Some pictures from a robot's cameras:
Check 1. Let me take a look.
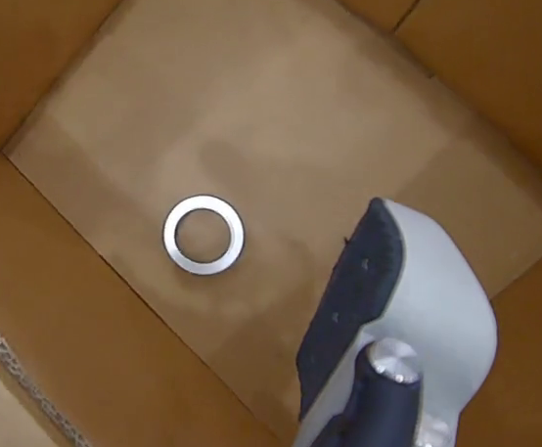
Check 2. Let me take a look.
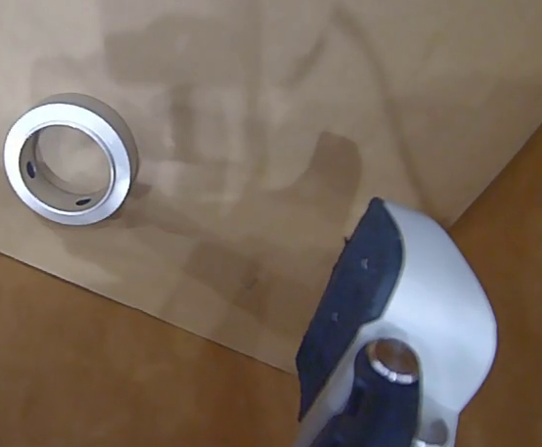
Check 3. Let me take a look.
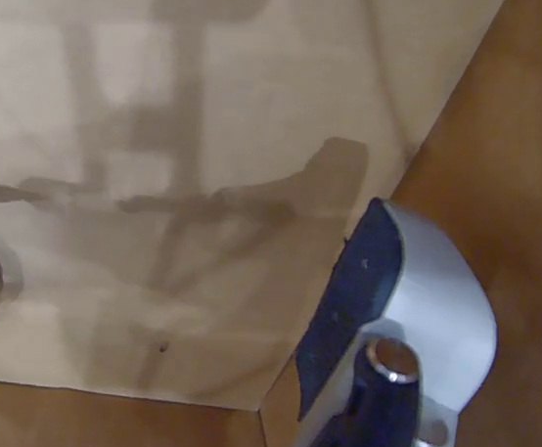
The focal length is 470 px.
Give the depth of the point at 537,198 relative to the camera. 11.1 cm
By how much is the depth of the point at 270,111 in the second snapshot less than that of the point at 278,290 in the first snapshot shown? 14.1 cm
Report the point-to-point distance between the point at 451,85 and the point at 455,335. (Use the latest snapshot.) 7.2 cm
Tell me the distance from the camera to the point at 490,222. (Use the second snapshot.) 18.2 cm
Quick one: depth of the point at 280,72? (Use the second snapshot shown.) 16.3 cm
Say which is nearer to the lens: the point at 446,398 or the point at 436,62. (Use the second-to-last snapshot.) the point at 446,398
